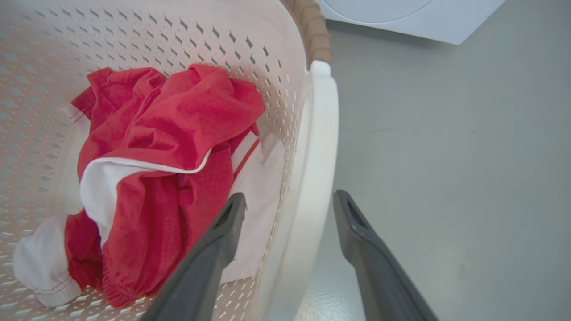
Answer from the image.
closer one? the white appliance at (401,13) / the spot at (123,260)
spot at (123,260)

Tell me the distance from the viewpoint to the spot at (192,108). (Unit: cm) Roughly is fine. Digits only.
15

How far is the spot at (457,240) from me, looking through this camera, in cm? Roughly is fine. Digits only.
22

Which is the far one, the spot at (113,113) or the spot at (483,98)?
spot at (483,98)

What is the distance between the camera and the spot at (127,162), in cm? Roughly is fine. Digits only.
14

What depth does the camera see the spot at (461,251) at, in cm? Roughly is fine. Digits only.
22

Calculate the distance from the white appliance at (401,13) to the spot at (483,98). (Unit: cm) Roughly is fine. Digits only.
13

